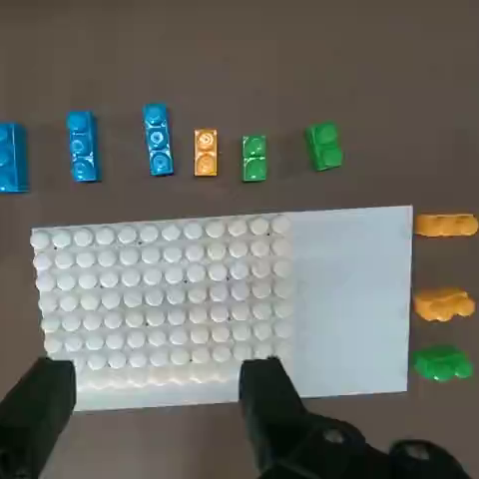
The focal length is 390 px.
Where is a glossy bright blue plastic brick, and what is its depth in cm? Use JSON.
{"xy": [80, 122], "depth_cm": 51.5}
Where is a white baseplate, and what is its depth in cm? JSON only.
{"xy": [158, 306], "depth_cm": 57.1}
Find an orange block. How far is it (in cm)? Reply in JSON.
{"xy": [205, 137], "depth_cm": 51.6}
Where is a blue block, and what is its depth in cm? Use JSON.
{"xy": [156, 120], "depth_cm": 51.2}
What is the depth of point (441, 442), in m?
0.64
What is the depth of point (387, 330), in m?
0.60
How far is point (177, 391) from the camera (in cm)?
60.9
